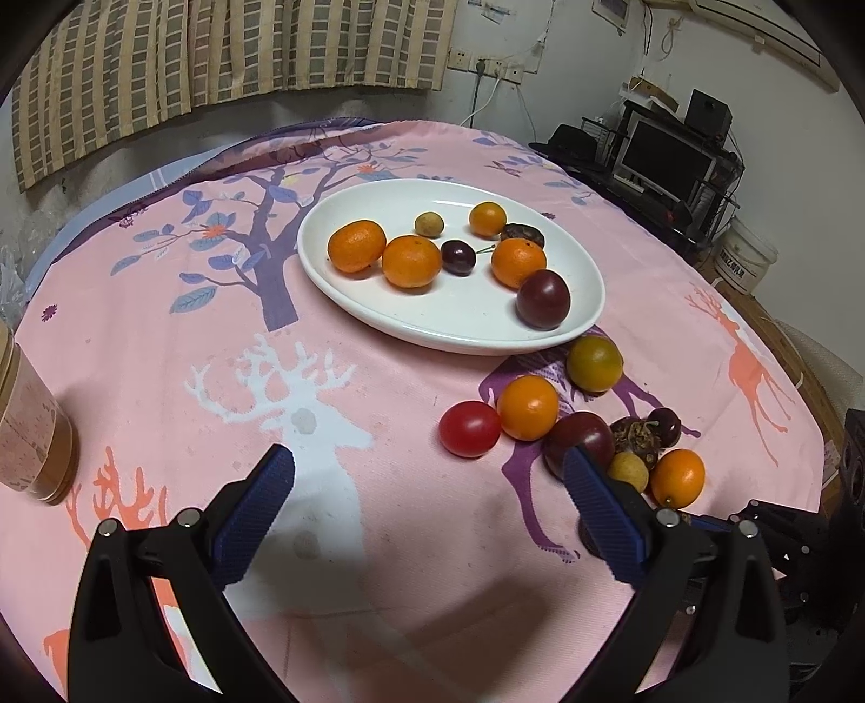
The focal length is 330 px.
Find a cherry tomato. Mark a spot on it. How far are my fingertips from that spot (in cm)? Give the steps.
Where the fingertips would meet: at (427, 442), depth ≈ 13.1 cm
Cherry tomato: at (470, 429), depth ≈ 15.6 cm
Forward = object depth - fingertip depth = 15.6 - 13.1 = 2.5 cm
Right of the fingertips ≈ 2.0 cm
Down from the fingertips ≈ 0.0 cm
Distance = √(forward² + right² + down²) = √(2.5² + 2.0² + 0.0²) = 3.2 cm
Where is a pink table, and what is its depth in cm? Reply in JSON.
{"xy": [162, 336], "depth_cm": 18.4}
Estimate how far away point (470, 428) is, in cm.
15.6
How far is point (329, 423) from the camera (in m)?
0.170
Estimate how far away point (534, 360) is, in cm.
22.0
